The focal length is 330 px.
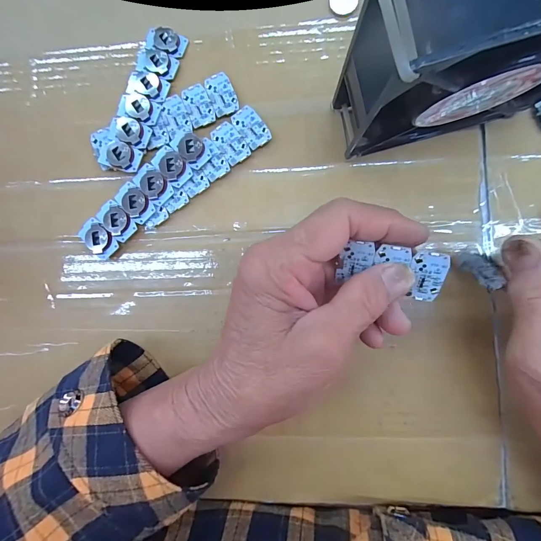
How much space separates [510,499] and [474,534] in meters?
0.053

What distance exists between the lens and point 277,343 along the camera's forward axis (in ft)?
0.479

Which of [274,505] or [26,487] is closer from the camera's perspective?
[26,487]

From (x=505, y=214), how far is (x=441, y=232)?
43 mm

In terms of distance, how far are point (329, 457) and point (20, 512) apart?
0.180m

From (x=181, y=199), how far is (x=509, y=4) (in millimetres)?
193

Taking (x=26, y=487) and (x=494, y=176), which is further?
(x=494, y=176)

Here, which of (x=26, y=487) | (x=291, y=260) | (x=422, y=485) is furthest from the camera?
(x=422, y=485)

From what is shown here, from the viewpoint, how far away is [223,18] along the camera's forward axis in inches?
9.73

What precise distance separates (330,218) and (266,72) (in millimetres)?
147

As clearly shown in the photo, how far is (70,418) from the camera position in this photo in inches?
6.95

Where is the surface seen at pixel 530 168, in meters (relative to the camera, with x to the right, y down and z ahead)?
(0.173, -0.068, 0.222)

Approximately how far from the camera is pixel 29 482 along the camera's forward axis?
6.77 inches

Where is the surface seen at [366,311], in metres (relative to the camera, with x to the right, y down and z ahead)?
(0.044, 0.019, 0.154)

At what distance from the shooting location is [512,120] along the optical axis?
0.223m

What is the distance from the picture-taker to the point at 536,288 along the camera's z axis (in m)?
0.163

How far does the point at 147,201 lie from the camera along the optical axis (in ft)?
0.758

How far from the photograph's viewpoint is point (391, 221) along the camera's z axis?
0.530ft

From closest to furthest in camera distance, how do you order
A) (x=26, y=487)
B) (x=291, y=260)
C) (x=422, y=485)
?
(x=291, y=260)
(x=26, y=487)
(x=422, y=485)

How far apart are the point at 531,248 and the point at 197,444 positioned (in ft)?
0.629

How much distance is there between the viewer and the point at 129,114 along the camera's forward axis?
0.232 meters

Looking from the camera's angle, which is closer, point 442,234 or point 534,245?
point 534,245

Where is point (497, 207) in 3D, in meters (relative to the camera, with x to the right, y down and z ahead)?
(0.152, -0.042, 0.224)
